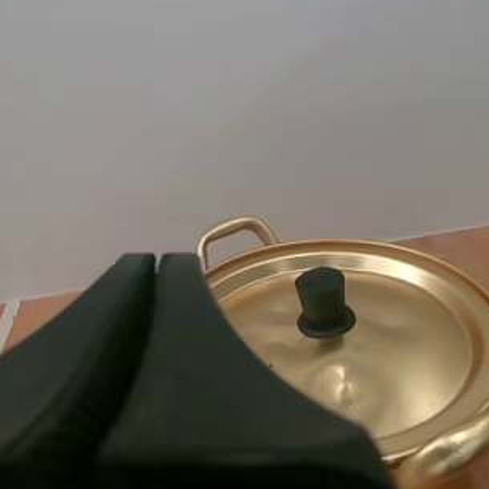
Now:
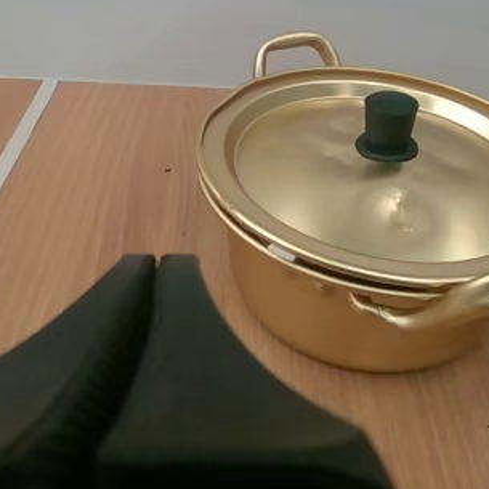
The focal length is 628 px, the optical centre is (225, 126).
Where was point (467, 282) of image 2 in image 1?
[415, 453]
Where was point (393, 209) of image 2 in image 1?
[341, 385]
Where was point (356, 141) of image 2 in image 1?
[298, 322]
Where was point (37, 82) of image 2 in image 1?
[1, 307]
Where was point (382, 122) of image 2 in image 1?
[316, 300]
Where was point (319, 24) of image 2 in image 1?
[259, 198]
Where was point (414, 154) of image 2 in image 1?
[353, 324]
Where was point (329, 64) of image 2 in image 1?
[266, 244]
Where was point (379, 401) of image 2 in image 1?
out of view
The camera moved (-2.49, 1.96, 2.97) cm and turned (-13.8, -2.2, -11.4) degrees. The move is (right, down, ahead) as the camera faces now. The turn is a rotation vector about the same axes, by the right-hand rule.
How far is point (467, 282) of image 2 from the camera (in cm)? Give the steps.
Same point in image 1: (415, 453)
Lens distortion: small
Corrected for the turn = (415, 453) rotated by (13.8, 2.2, 11.4) degrees = (374, 312)
Shift in x = 374 - 467 = -93 px
Pixels from centre = 374 - 225 = 149 px
Depth = (focal length * move right - pixels from centre * move ahead) / shift = (628 * (-2.49) - 149 * 2.97) / (-93) = (-1563.72 - 442.53) / (-93) = -2006.25 / (-93) = 21.6 cm
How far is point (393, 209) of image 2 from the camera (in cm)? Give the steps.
Same point in image 1: (341, 385)
Lens distortion: small
Corrected for the turn = (341, 385) rotated by (13.8, 2.2, 11.4) degrees = (321, 242)
Shift in x = 321 - 393 = -72 px
Pixels from centre = 321 - 225 = 96 px
Depth = (focal length * move right - pixels from centre * move ahead) / shift = (628 * (-2.49) - 96 * 2.97) / (-72) = (-1563.72 - 285.12) / (-72) = -1848.84 / (-72) = 25.7 cm
